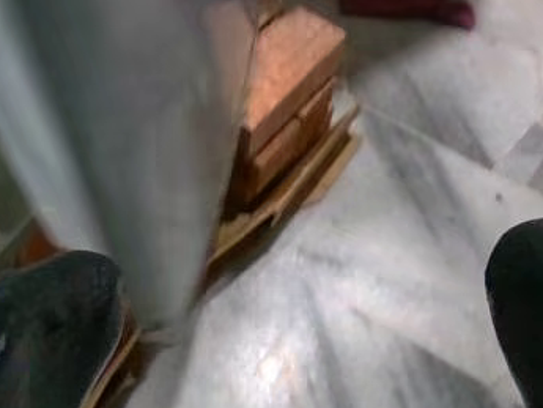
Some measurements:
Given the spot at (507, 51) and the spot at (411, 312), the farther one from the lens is the spot at (507, 51).
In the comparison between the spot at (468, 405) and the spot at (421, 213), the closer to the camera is the spot at (468, 405).
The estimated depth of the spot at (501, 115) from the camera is 1.011 meters.
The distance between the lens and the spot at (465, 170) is 0.951 meters.
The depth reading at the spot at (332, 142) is 0.885 meters.
